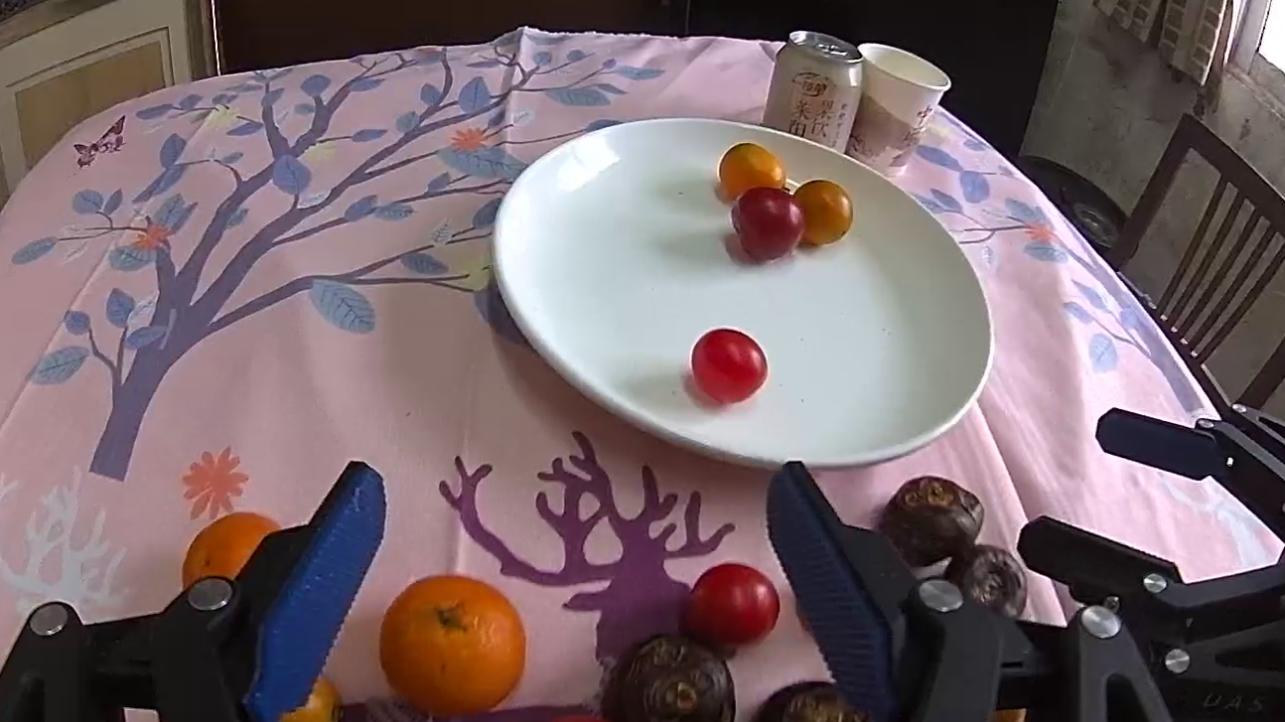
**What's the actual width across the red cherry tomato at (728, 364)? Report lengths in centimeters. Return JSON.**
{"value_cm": 3.2}

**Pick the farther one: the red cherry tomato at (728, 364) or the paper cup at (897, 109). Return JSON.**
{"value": "paper cup"}

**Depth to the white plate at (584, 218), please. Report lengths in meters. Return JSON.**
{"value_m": 0.327}

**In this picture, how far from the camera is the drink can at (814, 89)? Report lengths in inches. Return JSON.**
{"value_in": 14.1}

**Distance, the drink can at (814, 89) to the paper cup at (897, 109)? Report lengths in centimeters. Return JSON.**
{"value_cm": 6.6}

